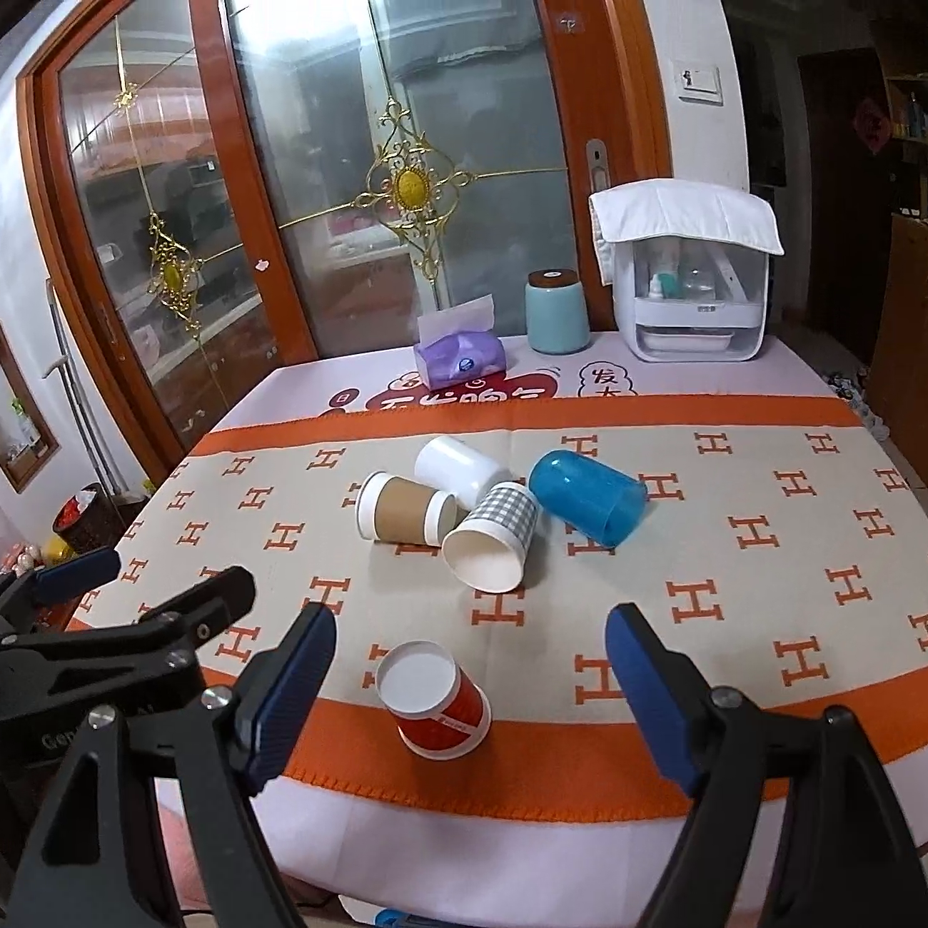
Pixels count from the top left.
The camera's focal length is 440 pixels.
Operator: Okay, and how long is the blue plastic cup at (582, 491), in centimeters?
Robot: ~11.7 cm
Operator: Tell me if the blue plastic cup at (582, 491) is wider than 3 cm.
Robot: yes
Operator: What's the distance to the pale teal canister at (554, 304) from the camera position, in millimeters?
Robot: ~676 mm
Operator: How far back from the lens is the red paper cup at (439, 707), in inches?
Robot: ~9.5 in
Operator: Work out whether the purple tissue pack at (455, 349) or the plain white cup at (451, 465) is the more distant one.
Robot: the purple tissue pack
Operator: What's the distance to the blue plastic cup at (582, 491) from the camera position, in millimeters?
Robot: ~393 mm
